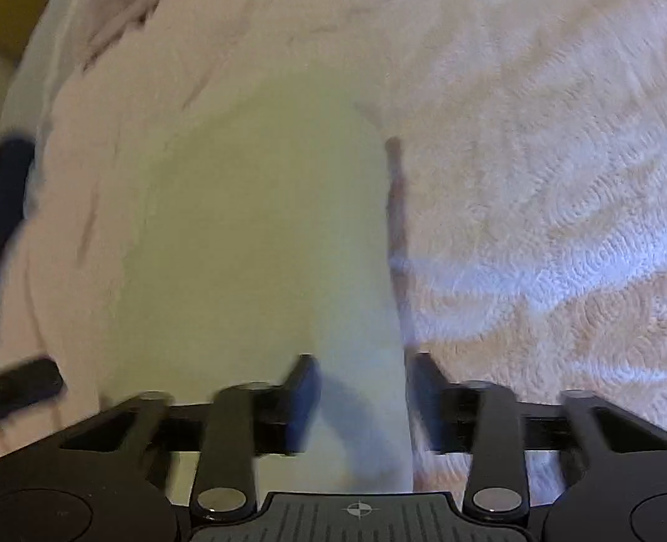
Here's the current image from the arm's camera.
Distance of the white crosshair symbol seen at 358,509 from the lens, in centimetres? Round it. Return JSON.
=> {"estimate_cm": 6}
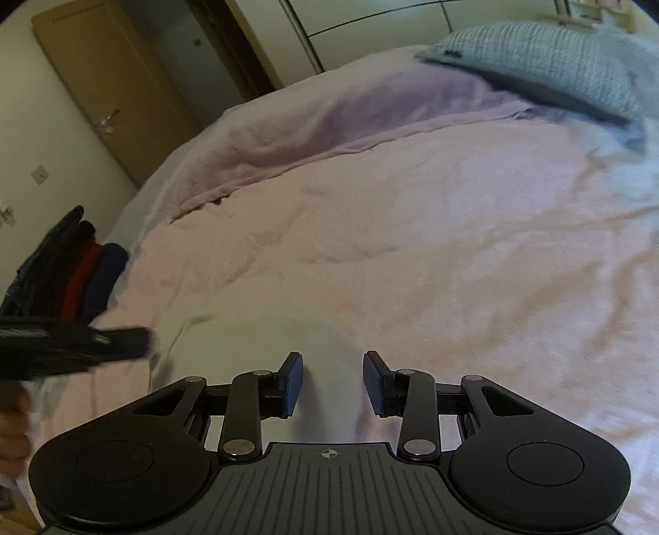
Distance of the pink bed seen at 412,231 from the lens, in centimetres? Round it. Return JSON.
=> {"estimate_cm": 30}
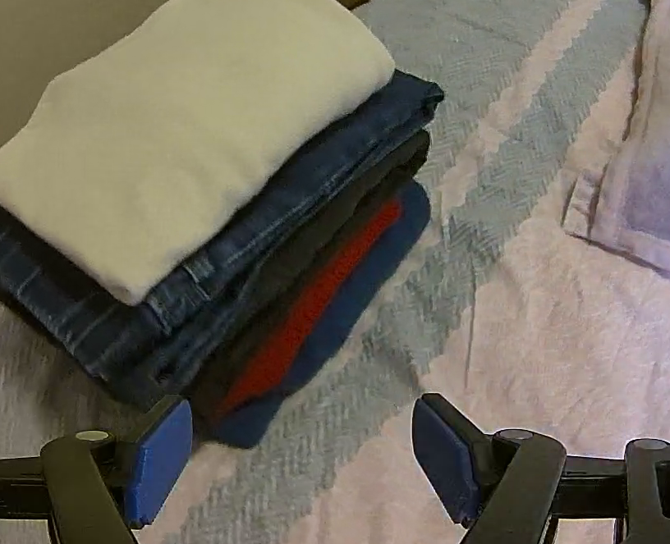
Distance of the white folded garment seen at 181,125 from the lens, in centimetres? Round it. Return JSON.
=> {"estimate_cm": 33}
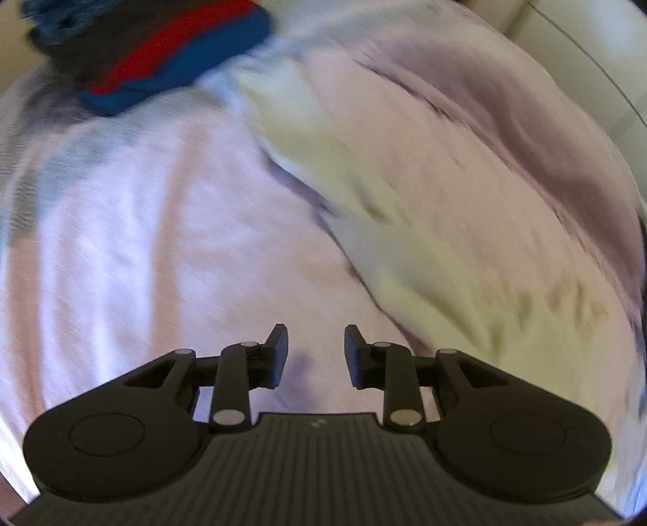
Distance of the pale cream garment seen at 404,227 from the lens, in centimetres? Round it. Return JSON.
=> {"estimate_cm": 28}
